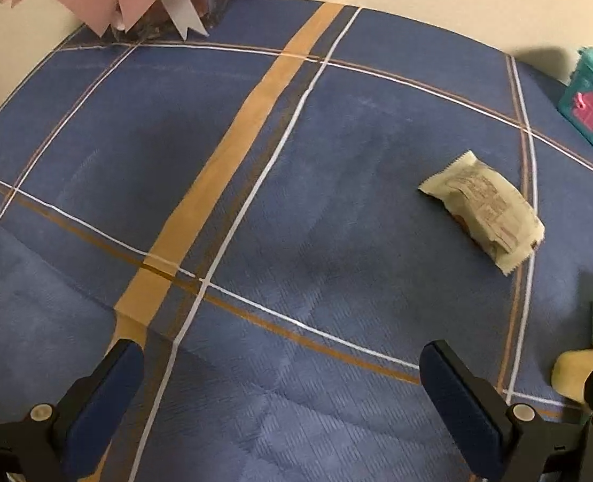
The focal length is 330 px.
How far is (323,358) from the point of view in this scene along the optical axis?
0.558ft

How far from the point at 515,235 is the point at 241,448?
20.8cm

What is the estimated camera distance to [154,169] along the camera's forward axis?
226 mm

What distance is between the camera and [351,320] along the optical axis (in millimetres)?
179

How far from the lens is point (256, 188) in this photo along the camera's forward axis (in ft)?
0.710

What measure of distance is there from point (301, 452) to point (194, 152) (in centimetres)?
21.3

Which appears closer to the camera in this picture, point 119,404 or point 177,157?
point 119,404

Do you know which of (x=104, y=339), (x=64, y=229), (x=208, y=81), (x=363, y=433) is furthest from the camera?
(x=208, y=81)

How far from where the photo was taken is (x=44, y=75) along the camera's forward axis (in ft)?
1.039

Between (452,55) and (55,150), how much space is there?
1.373 feet

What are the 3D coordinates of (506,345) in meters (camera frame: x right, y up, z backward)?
(0.132, -0.064, -0.168)

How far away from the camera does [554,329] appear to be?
16.8 cm

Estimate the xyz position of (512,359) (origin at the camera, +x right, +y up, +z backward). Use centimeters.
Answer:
(13.7, -7.2, -16.4)

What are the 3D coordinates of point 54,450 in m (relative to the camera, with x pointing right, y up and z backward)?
(-0.053, -0.046, -0.046)

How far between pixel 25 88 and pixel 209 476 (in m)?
0.516

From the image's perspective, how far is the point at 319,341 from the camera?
174 mm

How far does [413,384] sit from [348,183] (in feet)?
0.438

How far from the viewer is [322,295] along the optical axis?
0.185 meters

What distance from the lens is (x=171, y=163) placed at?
22.8 cm

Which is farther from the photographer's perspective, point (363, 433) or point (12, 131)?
point (12, 131)

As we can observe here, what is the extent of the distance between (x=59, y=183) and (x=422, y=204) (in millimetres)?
291

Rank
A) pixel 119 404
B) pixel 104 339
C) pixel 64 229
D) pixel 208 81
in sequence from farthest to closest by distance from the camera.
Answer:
pixel 208 81 → pixel 64 229 → pixel 104 339 → pixel 119 404
